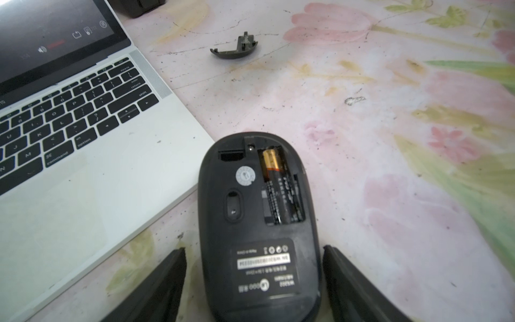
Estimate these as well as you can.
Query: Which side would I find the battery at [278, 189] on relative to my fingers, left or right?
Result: Confirmed: right.
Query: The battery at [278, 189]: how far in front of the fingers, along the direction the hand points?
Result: Still 1.5 centimetres.
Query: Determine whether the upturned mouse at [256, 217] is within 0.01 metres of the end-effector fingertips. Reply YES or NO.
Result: NO
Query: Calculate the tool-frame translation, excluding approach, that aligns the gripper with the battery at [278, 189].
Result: Move the gripper 1.3 centimetres to the right and 3.1 centimetres up.
